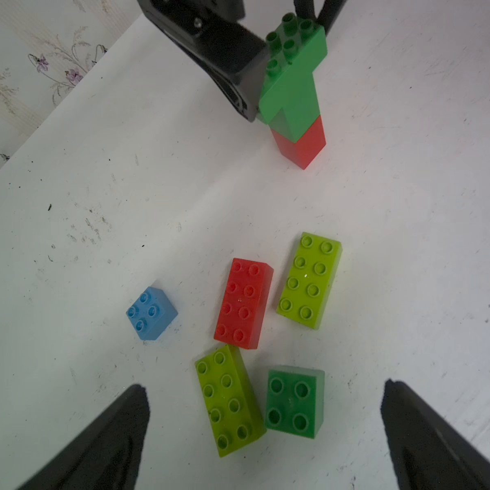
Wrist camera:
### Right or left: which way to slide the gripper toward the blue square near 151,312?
left

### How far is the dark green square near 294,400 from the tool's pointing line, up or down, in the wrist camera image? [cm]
7.0 down

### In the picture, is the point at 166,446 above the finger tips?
no

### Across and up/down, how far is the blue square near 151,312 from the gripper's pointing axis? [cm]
10.4 left; 7.5 down

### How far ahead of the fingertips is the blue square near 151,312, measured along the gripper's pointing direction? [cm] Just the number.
12.8

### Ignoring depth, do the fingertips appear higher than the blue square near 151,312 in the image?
no

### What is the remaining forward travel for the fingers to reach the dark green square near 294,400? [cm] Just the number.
4.7

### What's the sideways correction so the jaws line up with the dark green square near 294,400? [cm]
1.6 right

